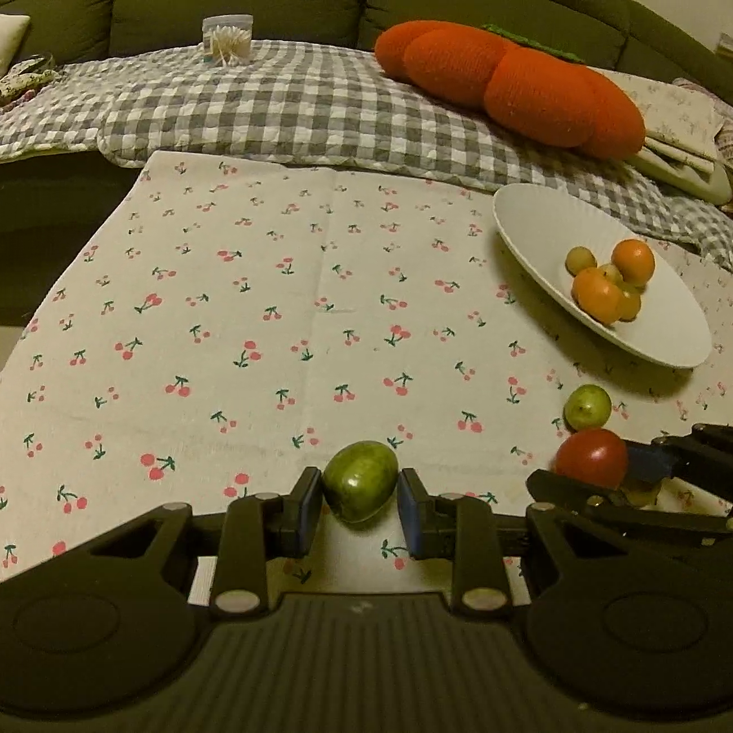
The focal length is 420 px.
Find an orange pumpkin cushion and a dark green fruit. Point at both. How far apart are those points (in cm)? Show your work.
Orange pumpkin cushion: pixel (512, 91), depth ~ 32.7 cm
Dark green fruit: pixel (359, 489), depth ~ 14.3 cm
Gap in the image plane ~ 35.9 cm
Depth gap = 32.7 - 14.3 = 18.4 cm
Total distance = sqrt(gap in the image plane**2 + depth gap**2) = sqrt(35.9**2 + 18.4**2) = 40.3 cm
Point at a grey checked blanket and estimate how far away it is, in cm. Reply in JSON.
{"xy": [282, 111], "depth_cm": 34.2}
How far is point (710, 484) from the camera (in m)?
0.140
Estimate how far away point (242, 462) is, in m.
0.181
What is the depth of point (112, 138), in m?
0.321
